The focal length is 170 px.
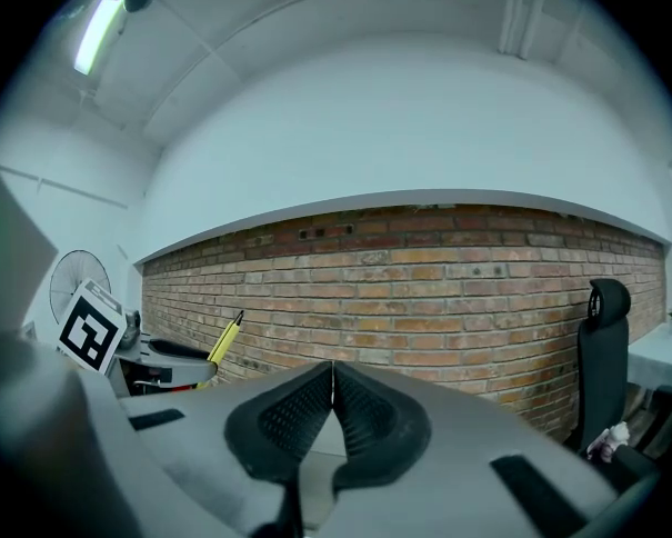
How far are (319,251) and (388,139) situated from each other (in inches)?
17.98

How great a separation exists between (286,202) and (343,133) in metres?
0.318

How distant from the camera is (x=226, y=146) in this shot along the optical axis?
716mm

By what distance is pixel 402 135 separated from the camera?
1.436ft

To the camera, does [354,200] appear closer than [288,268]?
Yes

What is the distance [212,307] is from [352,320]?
0.768 metres

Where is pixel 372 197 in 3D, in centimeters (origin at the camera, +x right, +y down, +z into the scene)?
(10.9, -21.5, 47.6)

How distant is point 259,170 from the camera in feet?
1.960

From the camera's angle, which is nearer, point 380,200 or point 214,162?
point 380,200

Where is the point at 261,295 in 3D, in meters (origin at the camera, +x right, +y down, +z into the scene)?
(-0.323, 0.113, 0.689)

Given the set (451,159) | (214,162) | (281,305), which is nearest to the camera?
(451,159)

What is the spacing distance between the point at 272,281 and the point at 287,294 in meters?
0.089

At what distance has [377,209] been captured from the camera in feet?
1.916

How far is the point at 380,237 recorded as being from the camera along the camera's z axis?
1.869 ft

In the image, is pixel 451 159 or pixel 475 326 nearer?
pixel 451 159

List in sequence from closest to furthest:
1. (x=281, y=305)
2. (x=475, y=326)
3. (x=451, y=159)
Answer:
(x=451, y=159) → (x=475, y=326) → (x=281, y=305)

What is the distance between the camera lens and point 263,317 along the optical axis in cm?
67.2

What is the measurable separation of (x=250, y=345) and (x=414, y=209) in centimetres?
87.9

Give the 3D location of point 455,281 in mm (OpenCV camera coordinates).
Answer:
(388, 40, 474)

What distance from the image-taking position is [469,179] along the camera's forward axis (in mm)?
371

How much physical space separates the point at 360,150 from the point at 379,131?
101 millimetres

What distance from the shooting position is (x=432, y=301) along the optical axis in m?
0.491

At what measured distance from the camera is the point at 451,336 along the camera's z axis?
1.492ft
